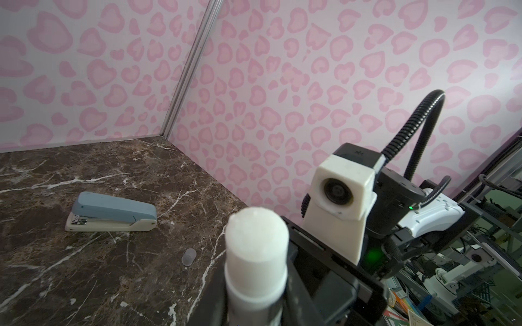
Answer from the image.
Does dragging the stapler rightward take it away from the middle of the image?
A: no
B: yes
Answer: A
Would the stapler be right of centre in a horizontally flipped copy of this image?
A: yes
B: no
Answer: A
